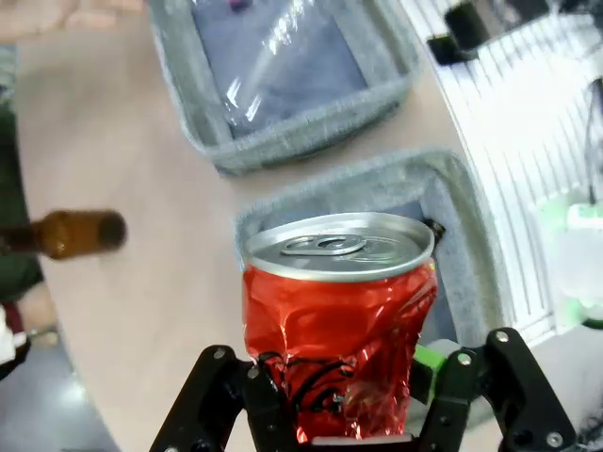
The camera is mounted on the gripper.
Question: which one is more distant the red can @ (339, 325) or the point at (536, 261)
Answer: The point at (536, 261).

Question: What's the 3D distance the point at (266, 322) to the point at (128, 332)?
Answer: Approximately 38 cm.

Question: Estimate the distance from the camera to the point at (266, 322).
Answer: Approximately 11 cm.

Question: i need the depth for the point at (110, 149)
Answer: Approximately 38 cm.

Question: the depth at the point at (423, 185)?
Answer: Approximately 34 cm.

